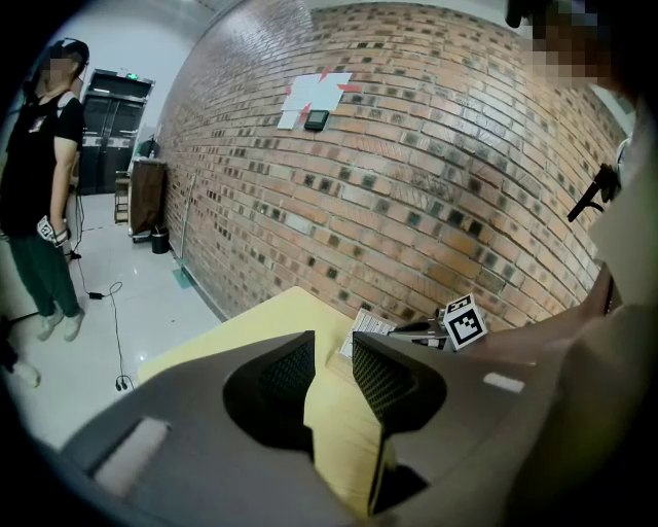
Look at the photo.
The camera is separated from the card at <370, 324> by 33.9 cm.
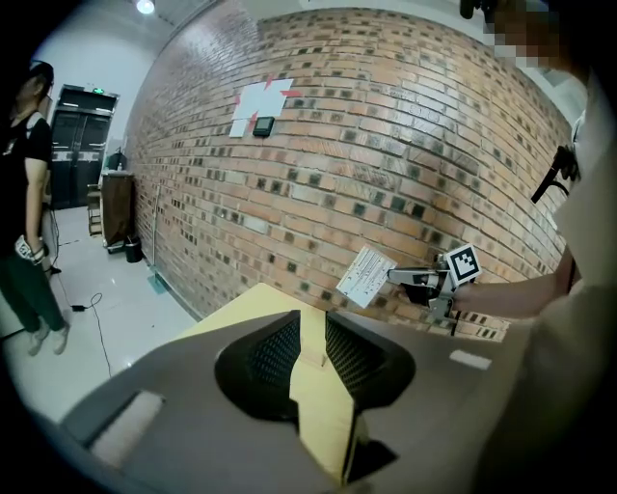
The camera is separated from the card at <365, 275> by 33.4 cm.
